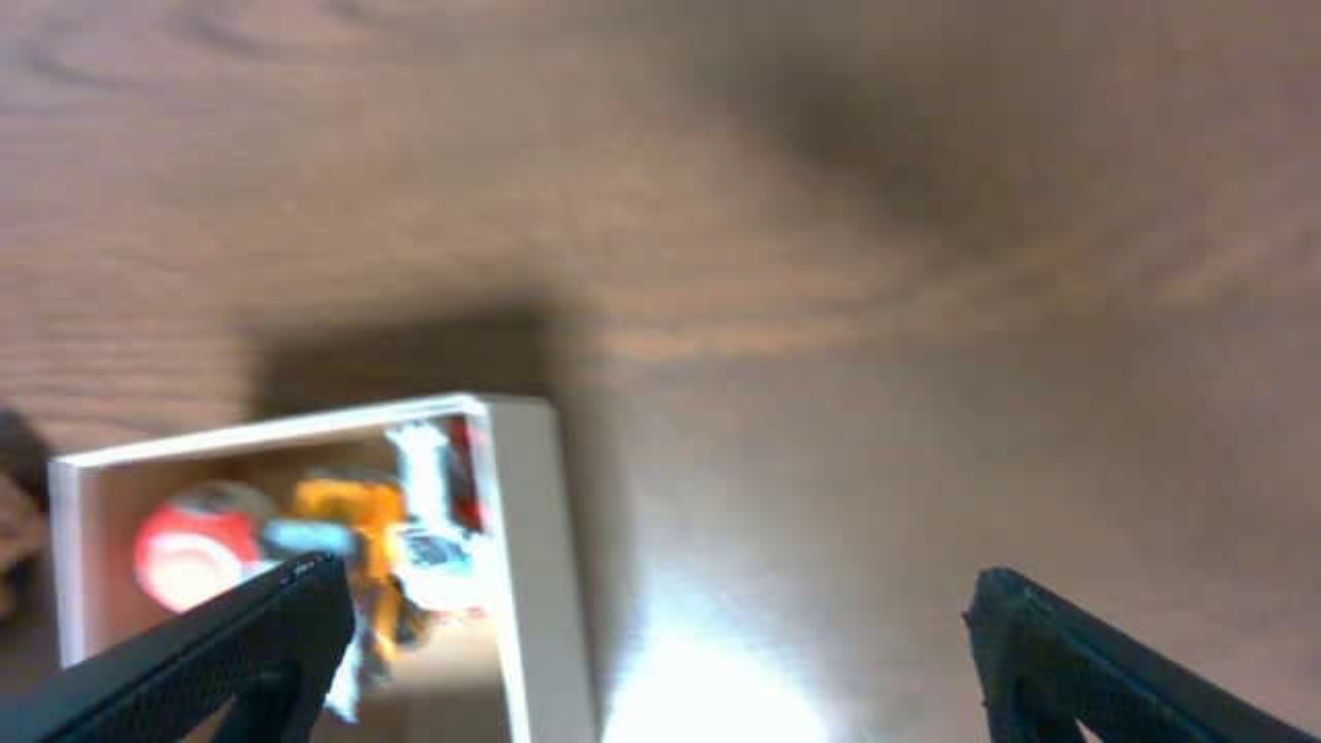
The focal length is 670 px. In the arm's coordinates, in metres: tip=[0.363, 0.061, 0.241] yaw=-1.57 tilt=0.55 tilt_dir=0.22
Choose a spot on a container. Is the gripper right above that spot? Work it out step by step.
Container: pixel (533, 558)
Where the gripper would land: (719, 489)
Gap right in the picture ~ -0.077 m
Gap up in the picture ~ -0.026 m
Picture right, in the arm's axes = (cos(yaw), sin(yaw)) = (cos(-1.57), sin(-1.57)) = (0.001, -1.000)
Picture up, in the arm's axes = (-sin(yaw), cos(yaw)) = (1.000, 0.001)
Move = gap right * picture right + gap up * picture up = -0.077 * (0.001, -1.000) + (-0.026) * (1.000, 0.001) = (-0.026, 0.077) m
New position = tip + move = (0.363, 0.061) + (-0.026, 0.077) = (0.337, 0.138) m
Length of the move = sqrt((-0.026)**2 + 0.077**2) = 0.081 m
Lined up (within 0.02 m)? 0.081 >= 0.02, so no
